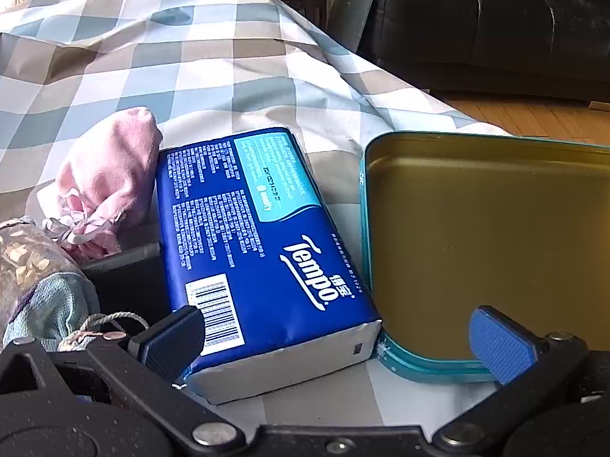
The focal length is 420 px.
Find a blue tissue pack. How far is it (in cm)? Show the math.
Pixel: (253, 250)
Opposite edges: (167, 282), (342, 243)
Size in pixels = √((342 - 167)² + (282 - 243)²) = 179 px
Real size ≈ 9.2 cm
Depth = focal length × real size / size in pixels = 420 × 9.2 / 179 = 21.6 cm
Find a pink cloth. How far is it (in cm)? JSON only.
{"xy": [100, 192], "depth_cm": 22.5}
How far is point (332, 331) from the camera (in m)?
0.19
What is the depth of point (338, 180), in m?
0.34
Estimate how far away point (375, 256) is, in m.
0.29
